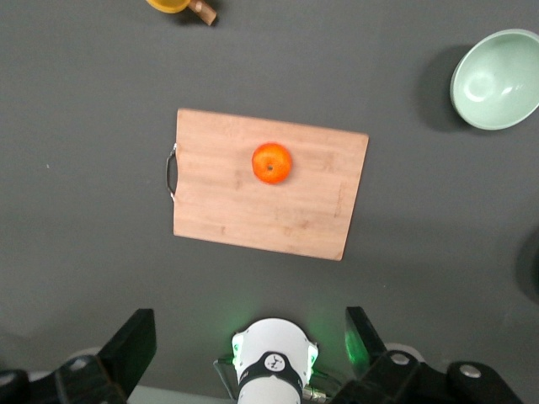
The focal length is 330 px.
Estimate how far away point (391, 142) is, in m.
0.56
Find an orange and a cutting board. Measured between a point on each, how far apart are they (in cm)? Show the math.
Orange: at (272, 159), depth ≈ 51.5 cm
Cutting board: at (300, 215), depth ≈ 60.1 cm
Offset in the image plane ≈ 10.4 cm
Depth offset = 60.1 − 51.5 = 8.6 cm
Distance = √(offset in the image plane² + depth offset²) = √(10.4² + 8.6²) = 13.5 cm
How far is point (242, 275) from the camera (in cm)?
66.1
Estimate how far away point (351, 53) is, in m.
0.52
